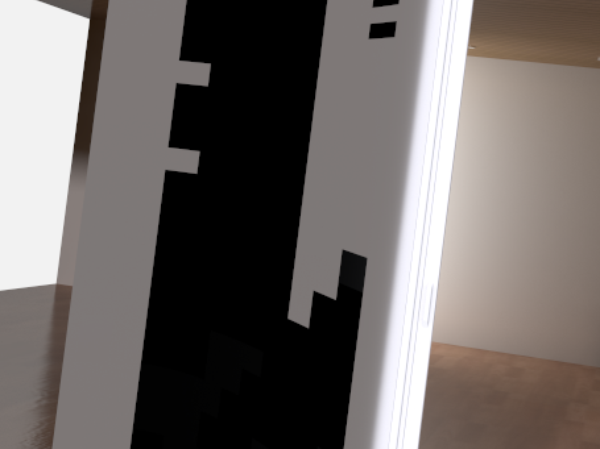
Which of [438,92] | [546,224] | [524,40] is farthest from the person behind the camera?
[546,224]

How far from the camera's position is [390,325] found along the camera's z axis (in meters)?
4.56

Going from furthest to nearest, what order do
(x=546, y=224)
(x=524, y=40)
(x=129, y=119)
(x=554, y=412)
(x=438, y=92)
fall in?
(x=546, y=224), (x=524, y=40), (x=554, y=412), (x=129, y=119), (x=438, y=92)

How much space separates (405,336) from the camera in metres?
4.55

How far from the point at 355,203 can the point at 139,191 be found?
91cm

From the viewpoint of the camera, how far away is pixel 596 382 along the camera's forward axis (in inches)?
379

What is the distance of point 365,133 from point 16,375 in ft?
11.5

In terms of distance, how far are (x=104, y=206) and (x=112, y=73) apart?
552mm

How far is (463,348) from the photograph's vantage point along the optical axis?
1075cm

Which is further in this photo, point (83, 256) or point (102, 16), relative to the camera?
point (102, 16)

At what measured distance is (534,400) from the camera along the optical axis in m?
8.40

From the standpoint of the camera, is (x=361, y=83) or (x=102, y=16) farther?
(x=102, y=16)

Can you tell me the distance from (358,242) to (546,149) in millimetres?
6433

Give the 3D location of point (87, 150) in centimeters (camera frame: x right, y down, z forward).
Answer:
(-214, -75, 1190)

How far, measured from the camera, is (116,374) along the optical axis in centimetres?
487

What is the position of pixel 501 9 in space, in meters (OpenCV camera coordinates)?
(1.38, -1.47, 7.88)

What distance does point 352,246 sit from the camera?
460 centimetres

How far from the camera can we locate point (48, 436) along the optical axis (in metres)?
5.82

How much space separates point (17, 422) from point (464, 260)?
18.7 ft

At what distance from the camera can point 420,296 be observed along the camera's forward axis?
4545mm

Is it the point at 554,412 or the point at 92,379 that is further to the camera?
the point at 554,412

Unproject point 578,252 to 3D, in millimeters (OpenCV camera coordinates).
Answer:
(2539, 254, 10580)

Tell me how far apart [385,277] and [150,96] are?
1224mm
